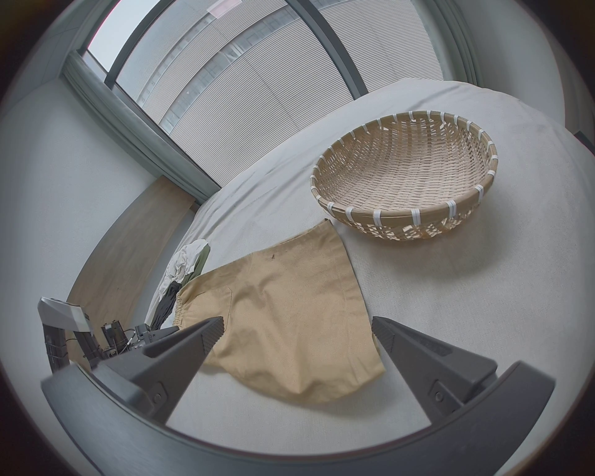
Let me know the depth of point x=275, y=194. Use inches. Digits only. -> 20
Tell me how far into the scene point x=189, y=168 sits, measured from the camera. Use inches. Digits only. -> 44
Camera-wise, point x=160, y=261 or point x=178, y=230, which is closer? -> point x=160, y=261
Q: distance between point x=160, y=261 and point x=275, y=194 in inches? Digits only. -> 39
What depth does the camera see point x=178, y=311 at in inches? Digits only. -> 14
